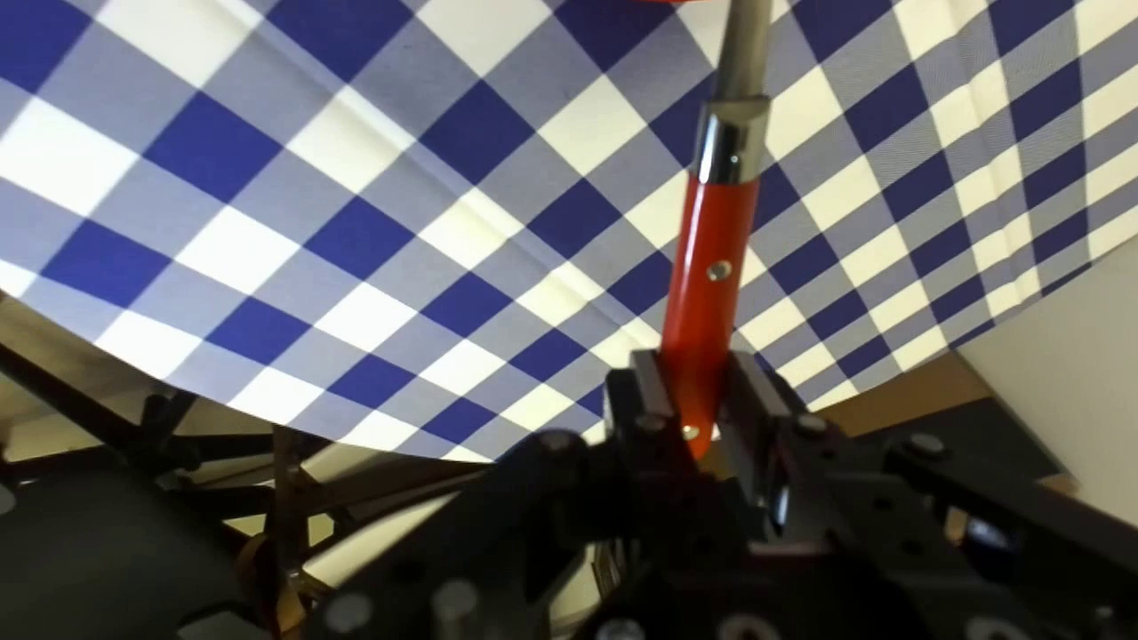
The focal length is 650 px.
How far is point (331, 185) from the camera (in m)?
0.326
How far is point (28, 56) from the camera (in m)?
0.251
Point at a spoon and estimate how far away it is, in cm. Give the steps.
Position in the image: (719, 221)
Endpoints: (681, 221), (750, 232)
Size in pixels = √((750 - 681)² + (232 - 221)²) = 70 px
True size ≈ 1.5 cm
Depth = focal length · true size / size in pixels = 650 · 1.5 / 70 = 13.9 cm
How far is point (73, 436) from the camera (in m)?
1.428
